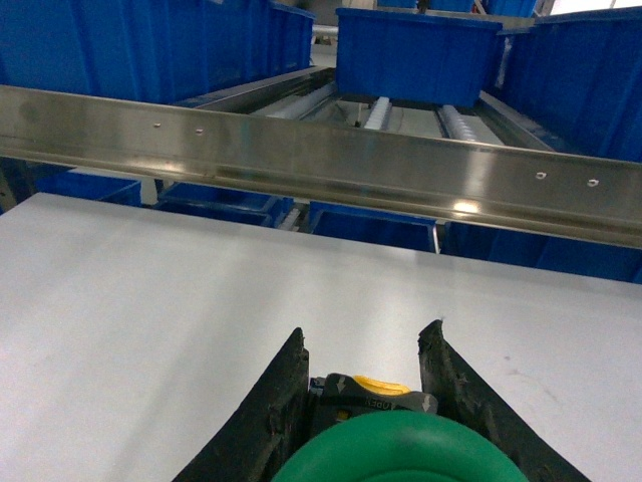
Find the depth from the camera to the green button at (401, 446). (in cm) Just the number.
6.2

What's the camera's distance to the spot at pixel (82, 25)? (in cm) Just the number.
47.8

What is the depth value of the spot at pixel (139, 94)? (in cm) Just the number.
51.0

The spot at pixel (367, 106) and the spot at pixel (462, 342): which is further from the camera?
spot at pixel (367, 106)

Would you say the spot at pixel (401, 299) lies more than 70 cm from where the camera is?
no

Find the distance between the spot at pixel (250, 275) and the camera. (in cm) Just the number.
52.7

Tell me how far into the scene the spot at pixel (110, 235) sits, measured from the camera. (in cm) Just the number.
57.8

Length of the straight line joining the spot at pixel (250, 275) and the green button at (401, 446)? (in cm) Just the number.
47.9

